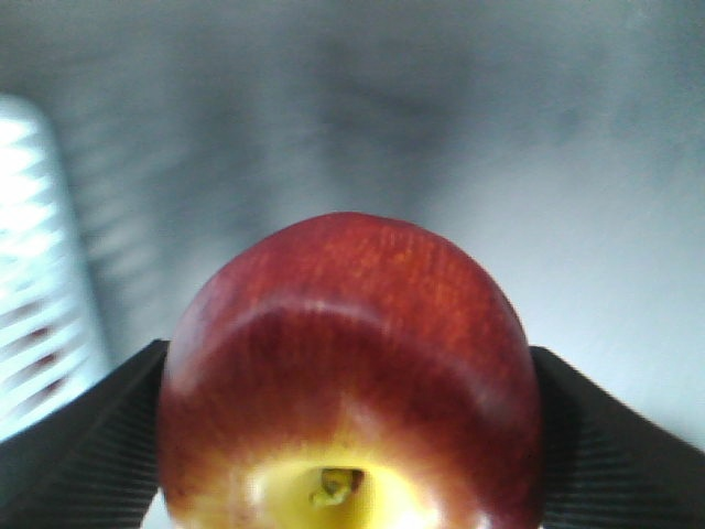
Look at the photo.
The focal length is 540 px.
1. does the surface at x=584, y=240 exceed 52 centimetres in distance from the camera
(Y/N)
N.
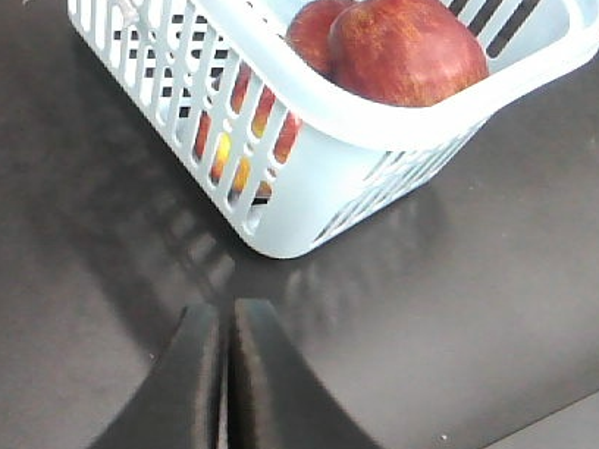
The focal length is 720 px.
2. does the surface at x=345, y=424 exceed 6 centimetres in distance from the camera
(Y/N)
Y.
